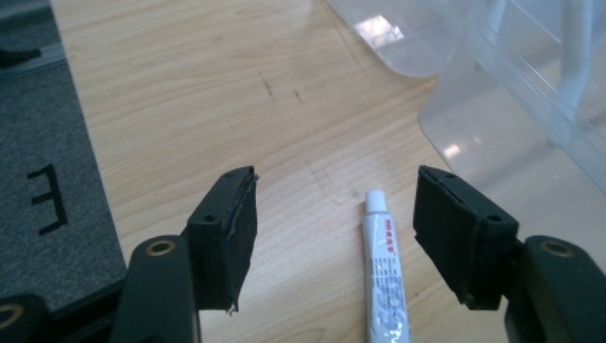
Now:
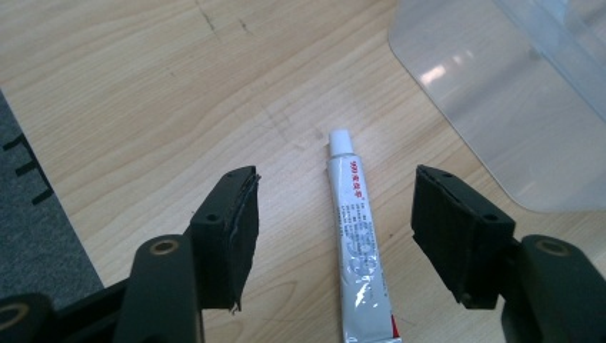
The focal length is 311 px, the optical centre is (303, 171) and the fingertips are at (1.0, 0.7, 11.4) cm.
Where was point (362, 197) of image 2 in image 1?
[394, 253]
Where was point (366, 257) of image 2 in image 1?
[395, 311]
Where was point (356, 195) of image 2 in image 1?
[388, 249]
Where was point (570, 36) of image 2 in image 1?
[580, 131]
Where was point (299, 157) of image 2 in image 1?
[336, 211]
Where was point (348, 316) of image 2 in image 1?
out of view
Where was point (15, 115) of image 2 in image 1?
[93, 144]
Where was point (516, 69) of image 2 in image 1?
[532, 155]
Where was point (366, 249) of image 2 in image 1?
[395, 303]
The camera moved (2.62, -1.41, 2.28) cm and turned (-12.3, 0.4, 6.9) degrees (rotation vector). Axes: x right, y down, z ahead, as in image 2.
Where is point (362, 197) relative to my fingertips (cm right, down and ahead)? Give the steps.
In image 1: (394, 253)
Lens distortion: small
Without the rotation = (394, 253) rotated by (12.3, -0.4, -6.9) degrees = (394, 174)
Shift in x = 394 - 362 = 32 px
Pixels from centre = 394 - 303 = 91 px
Depth = (focal length · move right - pixels from centre · move ahead) / shift = (311 · 2.62 - 91 · 2.28) / 32 = (814.82 - 207.48) / 32 = 607.34 / 32 = 19.0 cm
Right of the camera = (x - centre x) · depth / focal length = (362 - 303) · 19.0 / 311 = 3.6 cm
Down from the camera = (y - centre y) · depth / focal length = (197 - 171) · 19.0 / 311 = 1.6 cm
Offset = (right, down, depth) - fingertips = (3.6, 1.6, 19.0) - (1.0, 0.7, 11.4) = (2.6, 0.9, 7.6) cm
Between the fingers? no
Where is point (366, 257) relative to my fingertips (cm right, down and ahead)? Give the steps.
In image 1: (395, 311)
Lens distortion: small
Without the rotation = (395, 311) rotated by (12.3, -0.4, -6.9) degrees = (398, 226)
Shift in x = 398 - 366 = 32 px
Pixels from centre = 398 - 303 = 95 px
Depth = (focal length · move right - pixels from centre · move ahead) / shift = (311 · 2.62 - 95 · 2.28) / 32 = (814.82 - 216.6) / 32 = 598.22 / 32 = 18.7 cm
Right of the camera = (x - centre x) · depth / focal length = (366 - 303) · 18.7 / 311 = 3.8 cm
Down from the camera = (y - centre y) · depth / focal length = (257 - 171) · 18.7 / 311 = 5.2 cm
Offset = (right, down, depth) - fingertips = (3.8, 5.2, 18.7) - (1.0, 0.7, 11.4) = (2.8, 4.5, 7.3) cm
Between the fingers? no
